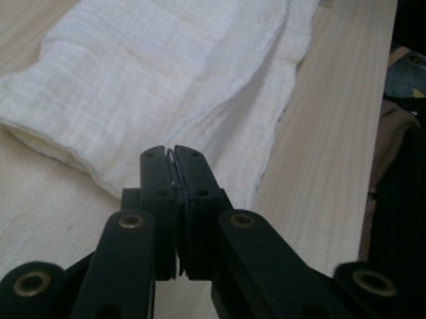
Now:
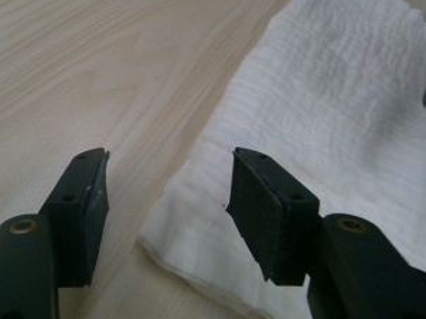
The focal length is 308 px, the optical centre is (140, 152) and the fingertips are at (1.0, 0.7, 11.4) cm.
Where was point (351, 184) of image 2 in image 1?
[178, 68]
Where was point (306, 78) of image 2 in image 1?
out of view
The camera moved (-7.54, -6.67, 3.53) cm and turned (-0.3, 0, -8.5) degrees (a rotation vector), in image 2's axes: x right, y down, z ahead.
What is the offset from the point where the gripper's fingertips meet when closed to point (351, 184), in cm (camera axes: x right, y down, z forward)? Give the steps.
In image 1: (178, 68)
Lens distortion: small
Without the rotation = (178, 68) rotated by (0.3, 0, 8.5) degrees = (190, 73)
Disparity in x = 190 - 351 = -161 px
Pixels from centre = 190 - 140 = 50 px
Depth = (focal length * move right - pixels from centre * move ahead) / disparity = (308 * (-7.54) - 50 * 3.53) / (-161) = (-2322.32 - 176.5) / (-161) = -2498.82 / (-161) = 15.5 cm
Right of the camera = (x - centre x) * depth / focal length = (351 - 140) * 15.5 / 308 = 10.6 cm
Down from the camera = (y - centre y) * depth / focal length = (184 - 152) * 15.5 / 308 = 1.6 cm
From the fingertips = (right, down, depth) - fingertips = (10.6, 1.6, 15.5) - (1.0, 0.7, 11.4) = (9.6, 0.9, 4.1) cm
Between the fingers? no
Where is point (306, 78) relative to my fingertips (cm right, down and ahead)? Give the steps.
In image 1: out of view, so can't triangulate
Depth ≈ 17.8 cm
Right of the camera = (x - centre x) * depth / focal length = (306 - 140) * 17.8 / 308 = 9.6 cm
Down from the camera = (y - centre y) * depth / focal length = (78 - 152) * 17.8 / 308 = -4.3 cm
From the fingertips = (right, down, depth) - fingertips = (9.6, -4.3, 17.8) - (1.0, 0.7, 11.4) = (8.6, -5.0, 6.4) cm
Between the fingers? no
